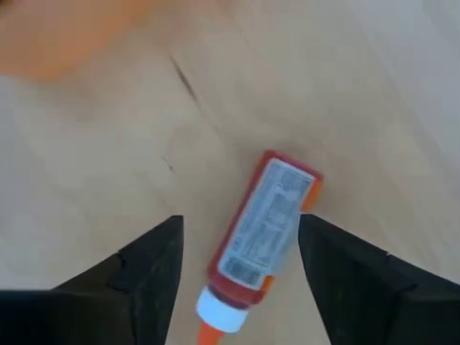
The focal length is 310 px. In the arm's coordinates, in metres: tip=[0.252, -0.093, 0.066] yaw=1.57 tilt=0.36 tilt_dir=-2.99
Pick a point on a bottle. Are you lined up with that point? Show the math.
Bottle: at (285, 185)
Going straight down, the gripper lands at: (242, 215)
Error right in the picture ≈ 0.020 m
Error up in the picture ≈ 0.014 m
Picture right, in the arm's axes = (cos(yaw), sin(yaw)) = (cos(1.57), sin(1.57)) = (0.001, 1.000)
Picture up, in the arm's axes = (-sin(yaw), cos(yaw)) = (-1.000, 0.001)
Move = error right × picture right + error up × picture up = 0.020 × (0.001, 1.000) + 0.014 × (-1.000, 0.001) = (-0.014, 0.020) m
New position = tip + move = (0.252, -0.093) + (-0.014, 0.020) = (0.238, -0.073) m
Length of the move = √((-0.014)² + 0.020²) = 0.024 m
Lined up (within 0.02 m)? 0.024 ≥ 0.02, so no
